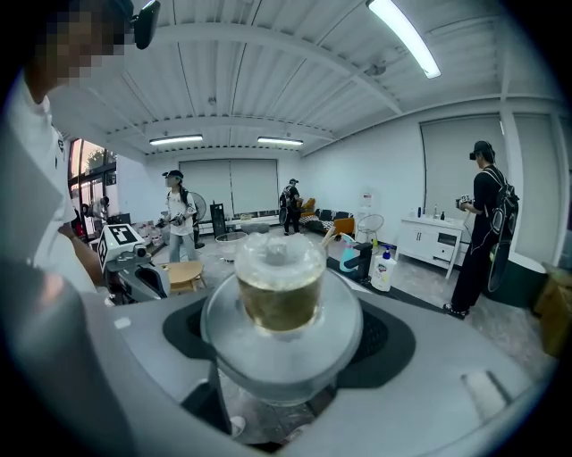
distance from camera to the spot at (382,198) (m)? 2.6
Please estimate how far the spot at (230,139) lies from the spot at (339,163). Give it in m. 3.3
Determine whether the spot at (268,134) is positioned farther from the camera than the spot at (395,147). yes
How far back from the lens is the spot at (403,213) (m)? 2.2
Compared with the spot at (301,112), is the spot at (339,163) farther from the camera? yes
